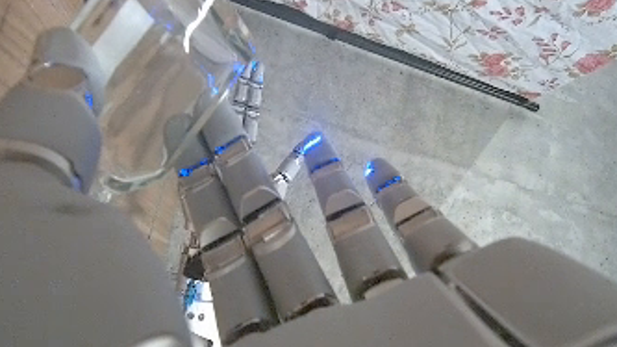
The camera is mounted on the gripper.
[request] i need the depth for the spot at pixel x=490, y=229
Use centimetres.
[reply] 110.6 cm
[request] Is the spot at pixel x=582, y=240 nearer than 47 cm to the camera or not?
[reply] no
[request] Estimate the camera's range to the spot at pixel x=521, y=130. Use centimetres.
[reply] 117.7 cm
